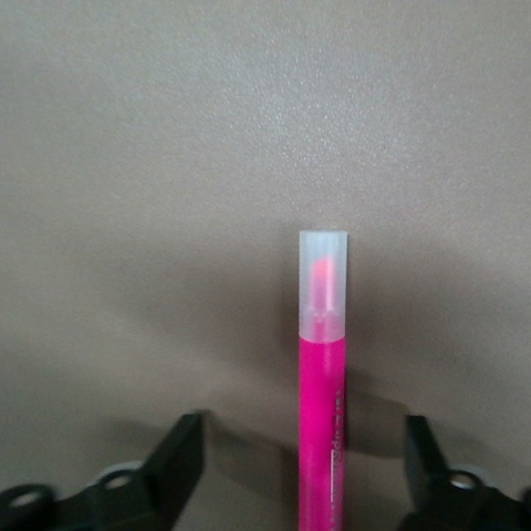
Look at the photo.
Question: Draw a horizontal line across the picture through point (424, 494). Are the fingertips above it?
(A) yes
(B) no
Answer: A

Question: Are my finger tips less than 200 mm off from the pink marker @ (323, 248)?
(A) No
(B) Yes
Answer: B

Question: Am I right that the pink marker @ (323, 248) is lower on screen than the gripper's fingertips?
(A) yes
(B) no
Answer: B

